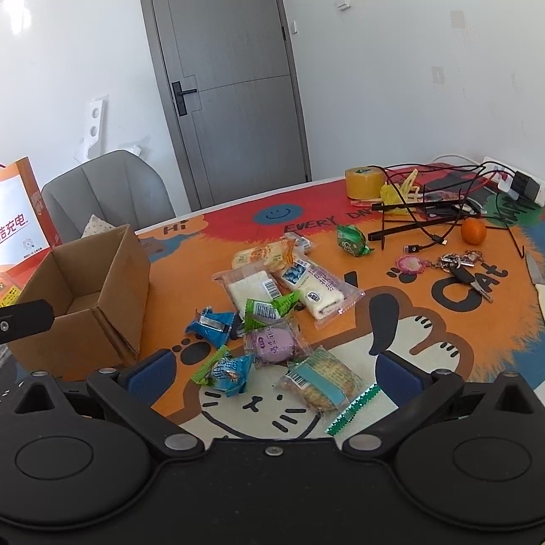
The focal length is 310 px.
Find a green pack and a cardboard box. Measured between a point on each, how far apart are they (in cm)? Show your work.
Green pack: at (350, 239), depth ≈ 41.2 cm
Cardboard box: at (94, 281), depth ≈ 45.2 cm
Gap in the image plane ≈ 40.0 cm
Depth gap = 45.2 − 41.2 = 4.0 cm
Total distance = √(gap in the image plane² + depth gap²) = √(40.0² + 4.0²) = 40.2 cm
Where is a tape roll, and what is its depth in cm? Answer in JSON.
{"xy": [364, 180], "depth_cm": 56.6}
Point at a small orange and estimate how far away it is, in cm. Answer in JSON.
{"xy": [473, 229], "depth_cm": 39.5}
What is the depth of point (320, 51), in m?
1.31
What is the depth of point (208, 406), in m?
0.28
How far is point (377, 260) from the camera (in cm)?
42.1
